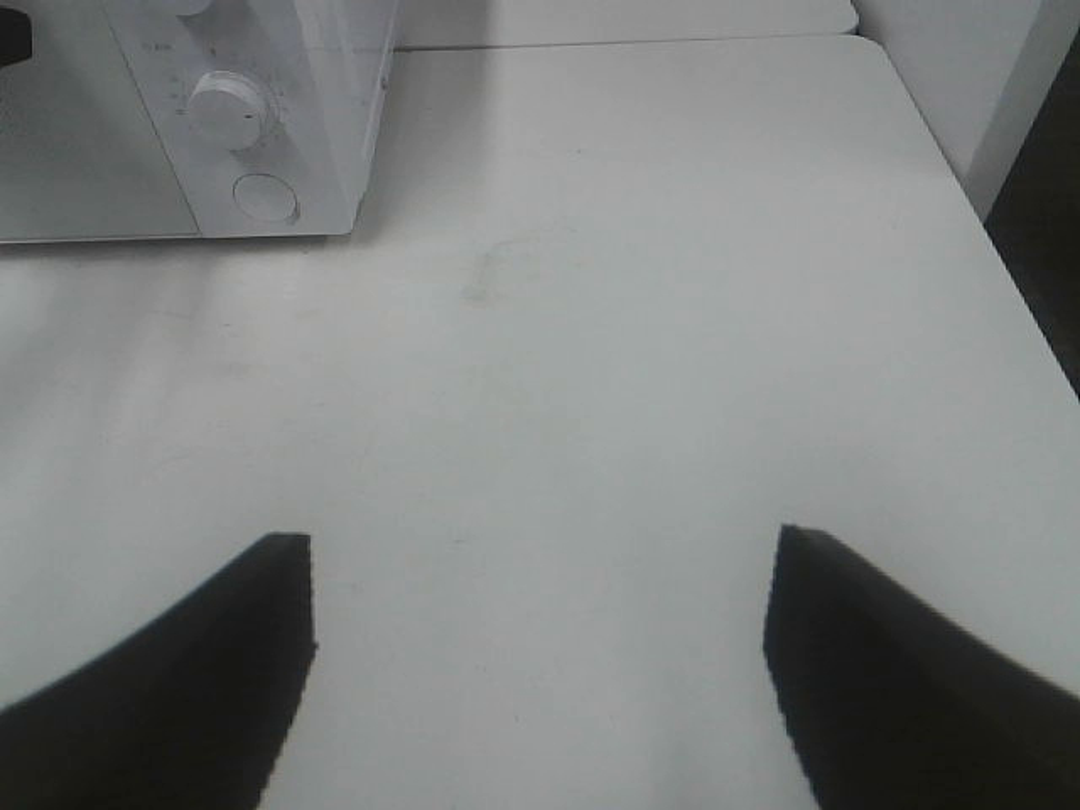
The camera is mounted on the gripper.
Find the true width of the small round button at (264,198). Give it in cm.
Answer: Best guess: 3.5 cm.
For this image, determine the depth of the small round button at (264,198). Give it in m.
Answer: Its depth is about 0.493 m.
